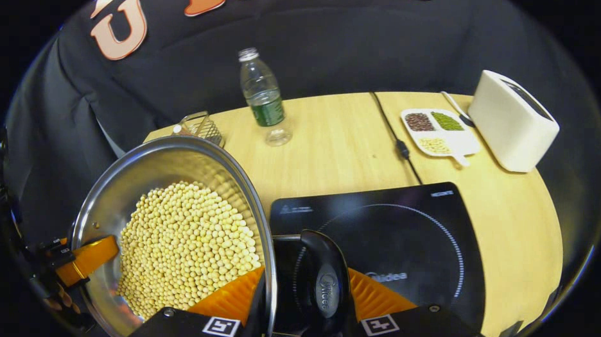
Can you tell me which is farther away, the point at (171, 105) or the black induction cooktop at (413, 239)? the point at (171, 105)
